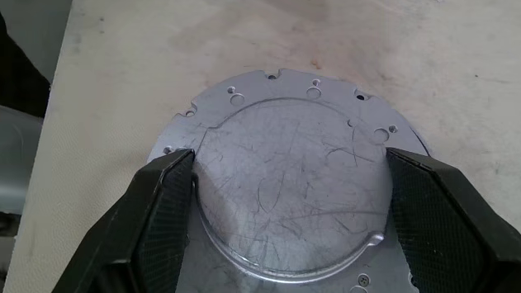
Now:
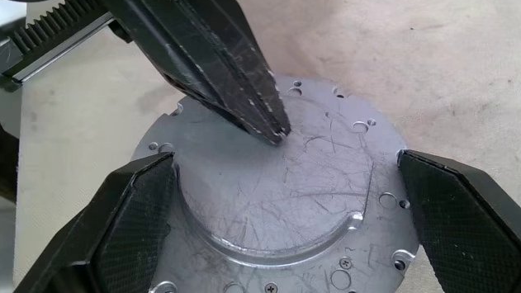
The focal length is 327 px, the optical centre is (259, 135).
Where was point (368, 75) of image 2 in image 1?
[424, 107]
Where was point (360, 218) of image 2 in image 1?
moved
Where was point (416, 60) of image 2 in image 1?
[473, 108]
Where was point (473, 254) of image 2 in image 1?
on the gripper
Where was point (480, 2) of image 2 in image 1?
out of view
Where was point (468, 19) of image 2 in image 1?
out of view
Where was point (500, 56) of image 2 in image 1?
out of view
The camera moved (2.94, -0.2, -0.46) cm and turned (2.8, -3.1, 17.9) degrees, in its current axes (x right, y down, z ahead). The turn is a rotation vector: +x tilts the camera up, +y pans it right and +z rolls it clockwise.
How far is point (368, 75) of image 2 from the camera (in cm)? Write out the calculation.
In image 1: (424, 107)
Lens distortion: small
With the camera's turn undone = (424, 107) rotated by (-2.8, 3.1, -17.9) degrees = (431, 69)
Shift in x = 431 - 368 = 63 px
Pixels from centre = 431 - 259 = 172 px
Depth = (focal length * move right - pixels from centre * move ahead) / shift = (327 * 2.94 - 172 * (-0.46)) / 63 = (961.38 - (-79.12)) / 63 = 1040.5 / 63 = 16.5 cm
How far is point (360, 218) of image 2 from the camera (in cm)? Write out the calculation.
In image 1: it moved, so can't triangulate
Estimated depth ≈ 9.1 cm
